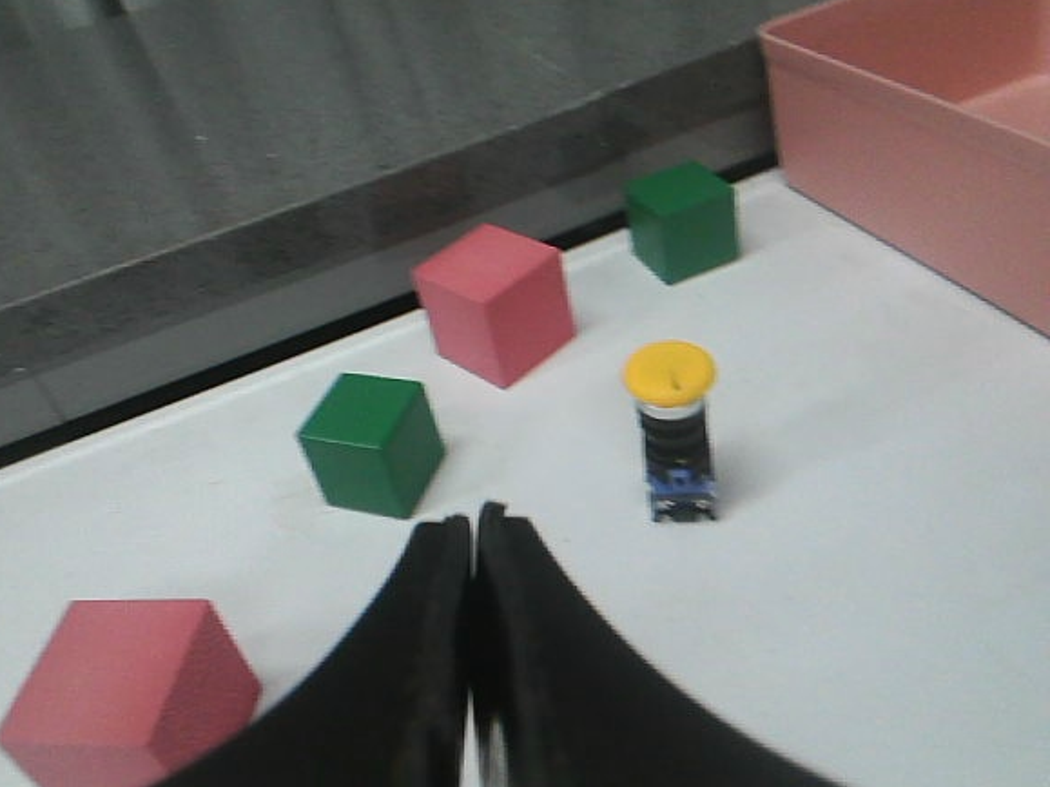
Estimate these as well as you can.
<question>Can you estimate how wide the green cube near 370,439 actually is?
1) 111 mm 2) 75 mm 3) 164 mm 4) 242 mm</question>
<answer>2</answer>
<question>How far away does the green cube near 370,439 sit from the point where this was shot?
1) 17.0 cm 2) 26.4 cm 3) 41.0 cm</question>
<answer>3</answer>
